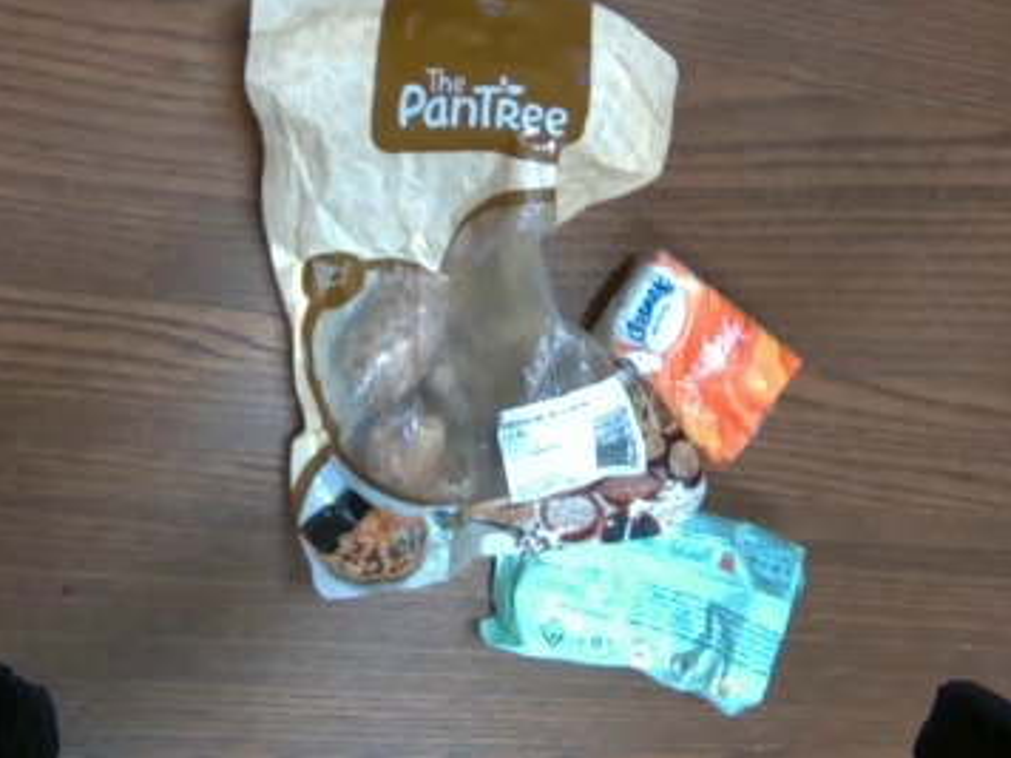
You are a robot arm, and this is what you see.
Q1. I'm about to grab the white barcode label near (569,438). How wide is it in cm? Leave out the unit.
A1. 3

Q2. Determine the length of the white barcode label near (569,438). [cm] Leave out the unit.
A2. 5

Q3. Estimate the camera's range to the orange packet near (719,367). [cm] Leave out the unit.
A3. 35

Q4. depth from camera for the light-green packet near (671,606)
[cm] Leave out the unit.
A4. 34

